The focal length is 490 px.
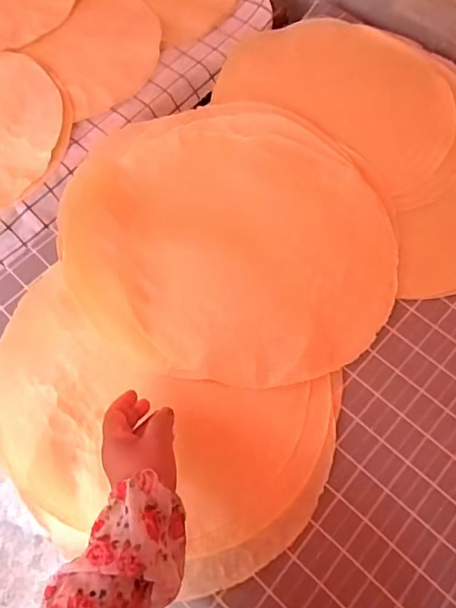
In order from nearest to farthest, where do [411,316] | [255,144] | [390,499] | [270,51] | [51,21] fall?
[390,499]
[411,316]
[255,144]
[270,51]
[51,21]

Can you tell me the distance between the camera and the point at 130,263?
59.8cm

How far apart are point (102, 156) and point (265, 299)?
0.986ft

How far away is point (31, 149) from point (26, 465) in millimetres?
466

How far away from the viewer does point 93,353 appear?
0.582m

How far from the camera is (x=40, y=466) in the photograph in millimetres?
518

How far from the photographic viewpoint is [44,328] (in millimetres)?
590

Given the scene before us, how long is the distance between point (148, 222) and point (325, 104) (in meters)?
0.369

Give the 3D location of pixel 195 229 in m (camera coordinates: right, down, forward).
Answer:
(-0.042, -0.098, 0.637)

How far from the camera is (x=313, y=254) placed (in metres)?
0.634

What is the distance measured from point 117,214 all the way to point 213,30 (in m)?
0.440

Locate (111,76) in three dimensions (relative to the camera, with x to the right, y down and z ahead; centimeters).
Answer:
(-19.1, -37.3, 80.0)

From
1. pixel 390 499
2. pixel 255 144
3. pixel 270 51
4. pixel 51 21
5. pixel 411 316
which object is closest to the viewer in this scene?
pixel 390 499

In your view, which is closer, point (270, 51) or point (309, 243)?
point (309, 243)

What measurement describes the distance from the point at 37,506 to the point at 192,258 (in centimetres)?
32.9

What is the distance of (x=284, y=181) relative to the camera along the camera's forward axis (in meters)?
0.661

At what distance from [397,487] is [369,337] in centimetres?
17.2

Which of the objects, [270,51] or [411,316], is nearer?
[411,316]

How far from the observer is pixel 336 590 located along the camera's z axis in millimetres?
486

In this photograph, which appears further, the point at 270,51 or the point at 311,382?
the point at 270,51

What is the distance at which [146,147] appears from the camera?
0.683 meters

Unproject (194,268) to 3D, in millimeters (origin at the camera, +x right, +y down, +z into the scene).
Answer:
(-43, -45, 616)

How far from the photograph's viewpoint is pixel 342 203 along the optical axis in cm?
64.9
